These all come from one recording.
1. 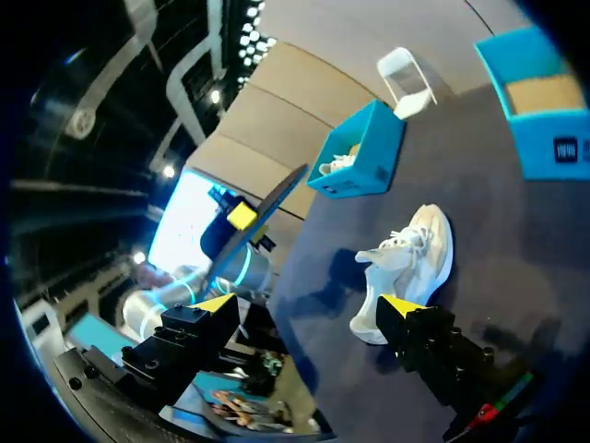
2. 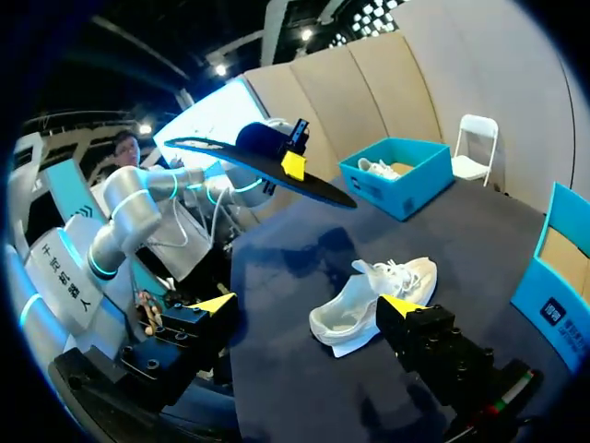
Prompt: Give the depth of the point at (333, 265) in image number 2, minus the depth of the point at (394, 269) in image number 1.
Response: 30 centimeters

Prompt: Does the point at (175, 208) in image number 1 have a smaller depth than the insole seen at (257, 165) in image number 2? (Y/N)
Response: N

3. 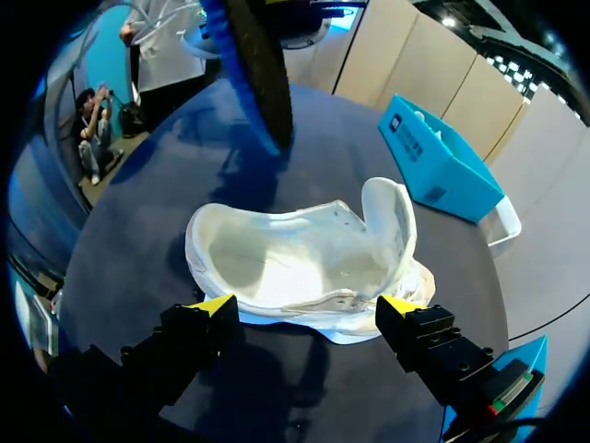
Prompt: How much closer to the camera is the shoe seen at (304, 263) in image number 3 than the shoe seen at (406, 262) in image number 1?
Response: 9 centimeters

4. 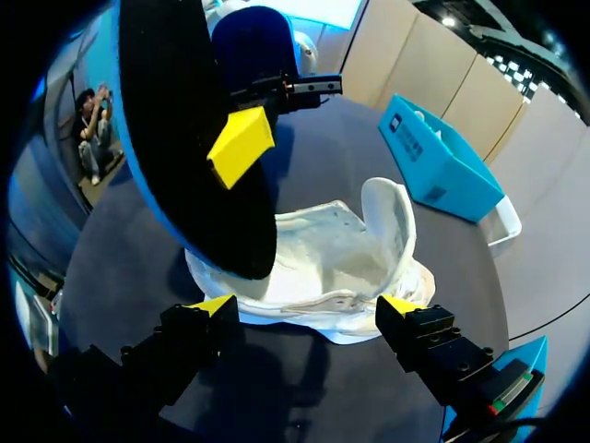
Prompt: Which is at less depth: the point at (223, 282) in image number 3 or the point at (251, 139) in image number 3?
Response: the point at (223, 282) in image number 3

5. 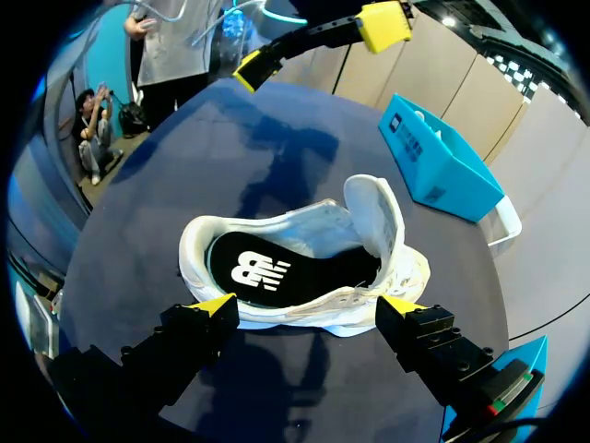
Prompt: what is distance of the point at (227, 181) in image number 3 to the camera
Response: 29 centimeters

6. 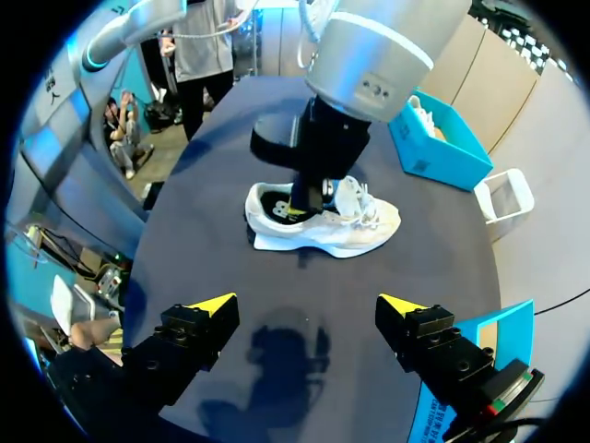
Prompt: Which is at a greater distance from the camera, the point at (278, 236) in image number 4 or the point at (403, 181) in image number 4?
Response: the point at (403, 181) in image number 4

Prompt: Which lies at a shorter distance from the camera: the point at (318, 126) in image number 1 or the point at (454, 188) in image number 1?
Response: the point at (454, 188) in image number 1

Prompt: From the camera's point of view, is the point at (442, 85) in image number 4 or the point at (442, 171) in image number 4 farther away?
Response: the point at (442, 85) in image number 4

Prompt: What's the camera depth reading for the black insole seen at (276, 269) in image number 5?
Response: 16 centimeters

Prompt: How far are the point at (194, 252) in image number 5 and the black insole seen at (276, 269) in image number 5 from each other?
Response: 7 centimeters

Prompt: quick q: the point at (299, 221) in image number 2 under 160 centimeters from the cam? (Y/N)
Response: Y

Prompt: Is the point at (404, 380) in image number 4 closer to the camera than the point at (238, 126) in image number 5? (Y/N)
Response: Y

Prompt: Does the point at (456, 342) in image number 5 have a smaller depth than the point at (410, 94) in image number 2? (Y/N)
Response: Y

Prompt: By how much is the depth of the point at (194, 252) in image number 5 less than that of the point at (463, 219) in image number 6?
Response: 33 centimeters

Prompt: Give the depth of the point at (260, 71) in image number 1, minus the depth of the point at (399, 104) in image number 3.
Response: 150 centimeters

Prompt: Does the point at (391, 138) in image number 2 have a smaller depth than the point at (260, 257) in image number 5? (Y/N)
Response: N

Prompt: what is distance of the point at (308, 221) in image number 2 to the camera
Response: 83 centimeters

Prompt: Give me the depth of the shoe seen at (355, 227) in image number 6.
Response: 31 centimeters

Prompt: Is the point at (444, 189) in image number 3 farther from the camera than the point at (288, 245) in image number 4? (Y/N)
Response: Y

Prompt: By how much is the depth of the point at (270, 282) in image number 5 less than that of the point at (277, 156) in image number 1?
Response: 216 centimeters

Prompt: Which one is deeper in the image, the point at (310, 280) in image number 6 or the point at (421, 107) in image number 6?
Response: the point at (421, 107) in image number 6

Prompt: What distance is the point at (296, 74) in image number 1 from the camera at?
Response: 204 centimeters

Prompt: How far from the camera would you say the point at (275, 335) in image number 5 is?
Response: 19 centimeters

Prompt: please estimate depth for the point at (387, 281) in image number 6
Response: 34 centimeters

